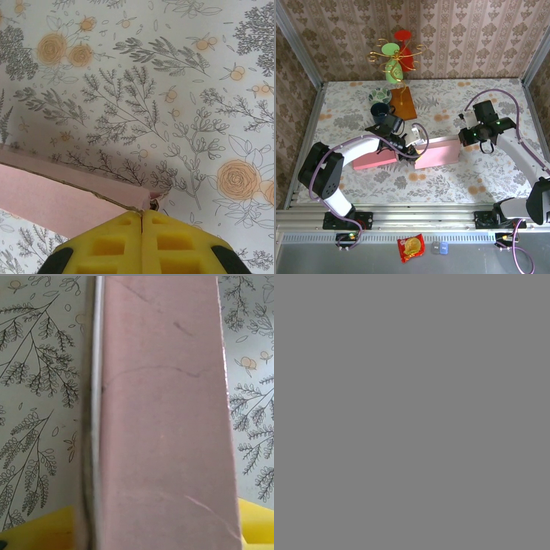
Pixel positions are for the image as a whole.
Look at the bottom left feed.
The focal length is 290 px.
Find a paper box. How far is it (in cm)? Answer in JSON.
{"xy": [160, 408], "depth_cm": 5.7}
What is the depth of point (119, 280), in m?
0.066
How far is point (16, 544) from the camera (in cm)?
6.3
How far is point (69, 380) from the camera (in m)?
0.194
